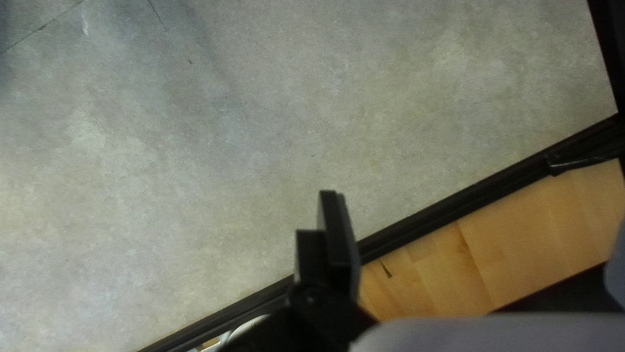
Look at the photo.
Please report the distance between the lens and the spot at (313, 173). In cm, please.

44.2 centimetres.

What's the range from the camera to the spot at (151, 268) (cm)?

45.6 centimetres.

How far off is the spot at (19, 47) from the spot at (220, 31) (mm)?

160 millimetres.

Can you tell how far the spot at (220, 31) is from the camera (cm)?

38.4 centimetres.

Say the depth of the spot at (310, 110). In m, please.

0.420 metres.

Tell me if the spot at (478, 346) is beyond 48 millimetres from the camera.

Yes.

